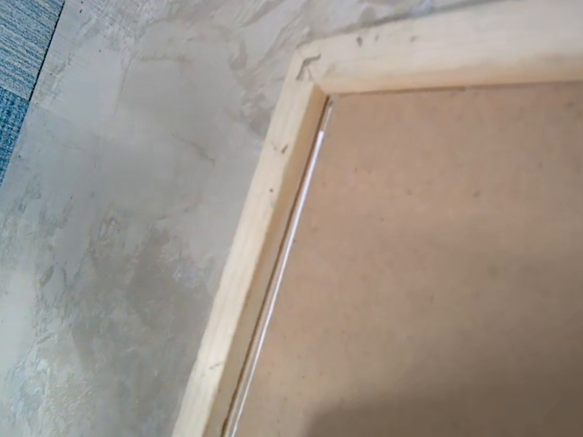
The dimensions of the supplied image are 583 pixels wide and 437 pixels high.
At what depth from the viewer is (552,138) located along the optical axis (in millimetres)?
87

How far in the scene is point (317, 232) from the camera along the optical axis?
122mm

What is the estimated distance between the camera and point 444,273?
9.2cm

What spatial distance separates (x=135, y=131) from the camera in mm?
253

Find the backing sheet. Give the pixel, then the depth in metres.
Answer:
(558, 279), 0.077 metres

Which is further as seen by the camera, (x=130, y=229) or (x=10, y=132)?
(x=10, y=132)

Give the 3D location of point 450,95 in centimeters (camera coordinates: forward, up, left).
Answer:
(10.6, 3.0, -4.2)

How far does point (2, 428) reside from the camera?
0.863 ft

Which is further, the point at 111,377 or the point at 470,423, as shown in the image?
the point at 111,377

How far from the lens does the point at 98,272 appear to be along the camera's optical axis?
9.12 inches

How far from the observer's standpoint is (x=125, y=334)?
19.3cm

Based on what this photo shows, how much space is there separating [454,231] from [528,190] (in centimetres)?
1.7

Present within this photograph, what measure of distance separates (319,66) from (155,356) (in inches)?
5.15

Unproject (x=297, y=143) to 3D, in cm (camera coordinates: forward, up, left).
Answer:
(13.3, 2.3, -0.2)

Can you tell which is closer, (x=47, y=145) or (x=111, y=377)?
(x=111, y=377)

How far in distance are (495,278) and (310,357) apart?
0.177 ft

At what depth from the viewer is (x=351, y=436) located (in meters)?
0.095

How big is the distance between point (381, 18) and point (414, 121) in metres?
0.050
